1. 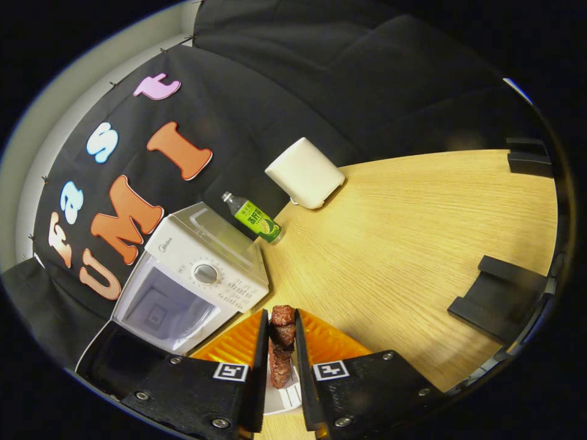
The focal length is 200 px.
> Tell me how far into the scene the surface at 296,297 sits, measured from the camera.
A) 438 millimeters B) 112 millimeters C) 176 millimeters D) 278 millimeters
D) 278 millimeters
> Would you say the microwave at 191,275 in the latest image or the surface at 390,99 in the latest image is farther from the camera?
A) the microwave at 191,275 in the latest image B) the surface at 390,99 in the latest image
B) the surface at 390,99 in the latest image
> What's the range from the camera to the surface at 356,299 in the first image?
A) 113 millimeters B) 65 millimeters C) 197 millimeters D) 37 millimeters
C) 197 millimeters
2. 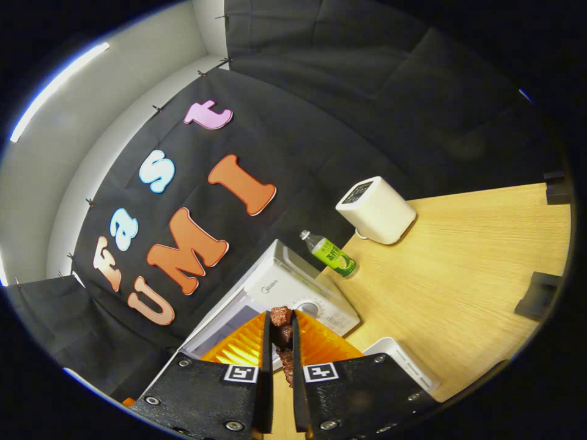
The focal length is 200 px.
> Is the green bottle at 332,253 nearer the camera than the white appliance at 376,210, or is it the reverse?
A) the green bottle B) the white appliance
B) the white appliance
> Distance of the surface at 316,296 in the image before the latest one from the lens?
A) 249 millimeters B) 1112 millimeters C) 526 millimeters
A) 249 millimeters
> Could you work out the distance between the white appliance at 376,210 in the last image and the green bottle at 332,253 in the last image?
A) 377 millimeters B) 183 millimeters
B) 183 millimeters
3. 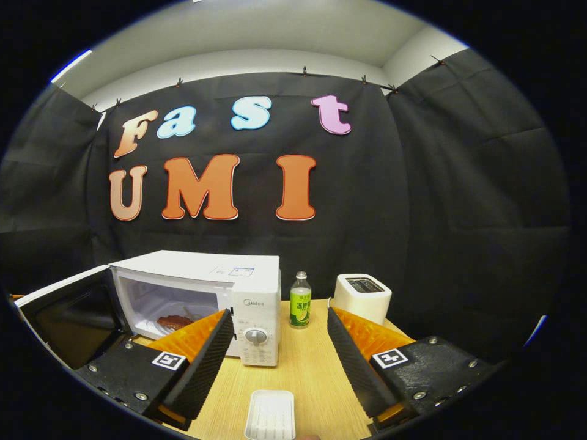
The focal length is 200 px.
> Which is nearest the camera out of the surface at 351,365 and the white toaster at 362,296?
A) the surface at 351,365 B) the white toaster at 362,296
A) the surface at 351,365
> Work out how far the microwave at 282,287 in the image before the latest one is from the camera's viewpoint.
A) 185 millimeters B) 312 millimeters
B) 312 millimeters
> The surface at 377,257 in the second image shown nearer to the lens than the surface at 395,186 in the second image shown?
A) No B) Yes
B) Yes
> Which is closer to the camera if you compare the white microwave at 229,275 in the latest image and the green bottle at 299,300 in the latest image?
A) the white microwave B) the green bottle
A) the white microwave
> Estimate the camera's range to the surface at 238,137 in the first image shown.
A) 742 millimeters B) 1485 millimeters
A) 742 millimeters
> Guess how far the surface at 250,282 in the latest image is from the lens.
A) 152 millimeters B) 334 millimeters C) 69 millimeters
B) 334 millimeters
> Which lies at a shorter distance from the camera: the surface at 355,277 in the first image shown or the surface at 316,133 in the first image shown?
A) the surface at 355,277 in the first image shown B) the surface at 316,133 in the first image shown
A) the surface at 355,277 in the first image shown
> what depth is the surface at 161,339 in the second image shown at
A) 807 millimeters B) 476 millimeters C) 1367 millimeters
A) 807 millimeters
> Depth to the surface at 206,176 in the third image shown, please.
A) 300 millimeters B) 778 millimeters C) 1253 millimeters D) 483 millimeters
B) 778 millimeters
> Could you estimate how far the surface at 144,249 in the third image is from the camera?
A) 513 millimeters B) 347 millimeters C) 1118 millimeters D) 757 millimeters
D) 757 millimeters
